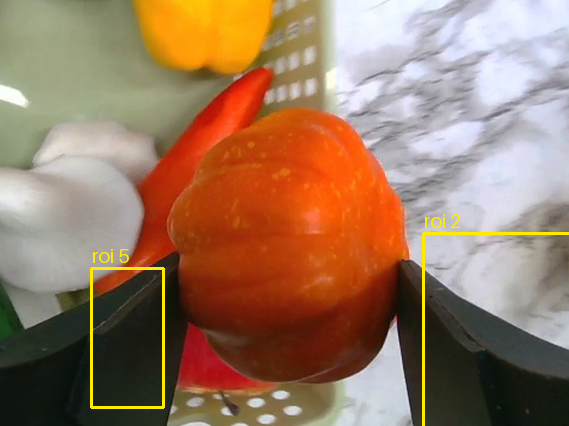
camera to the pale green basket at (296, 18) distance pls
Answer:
228 millimetres
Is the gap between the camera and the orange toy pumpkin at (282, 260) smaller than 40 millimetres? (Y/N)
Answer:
N
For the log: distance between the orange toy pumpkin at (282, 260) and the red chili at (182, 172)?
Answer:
136 millimetres
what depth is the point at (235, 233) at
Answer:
114 millimetres
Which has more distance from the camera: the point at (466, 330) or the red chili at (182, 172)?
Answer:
The red chili at (182, 172)
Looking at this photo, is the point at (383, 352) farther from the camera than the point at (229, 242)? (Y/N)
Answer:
Y
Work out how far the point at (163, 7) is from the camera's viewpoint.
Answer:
203 millimetres
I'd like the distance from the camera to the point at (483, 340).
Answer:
80 millimetres
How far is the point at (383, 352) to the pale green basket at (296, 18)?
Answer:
249 millimetres
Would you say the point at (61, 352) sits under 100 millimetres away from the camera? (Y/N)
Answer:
Y
